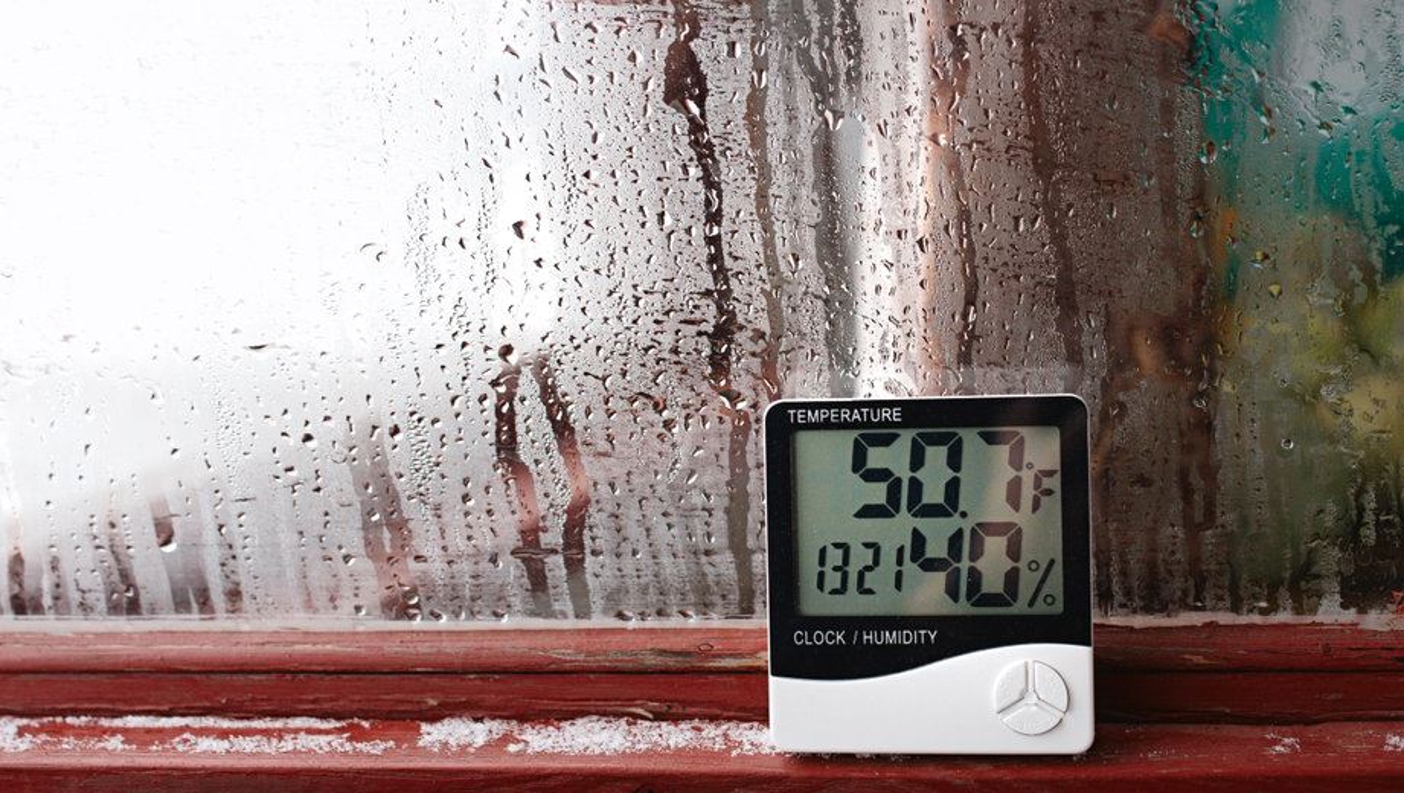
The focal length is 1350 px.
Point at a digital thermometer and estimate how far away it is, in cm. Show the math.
Location: (930, 575)
Endpoints: (912, 401), (945, 752)
Span in the image = √((945 - 912)² + (752 - 401)²) = 353 px
True span ≈ 10.2 cm
Depth = focal length · true span / span in the image = 1350 · 10.2 / 353 = 39.0 cm
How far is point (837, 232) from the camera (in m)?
0.428
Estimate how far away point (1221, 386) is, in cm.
42.2
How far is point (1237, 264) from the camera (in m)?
0.422
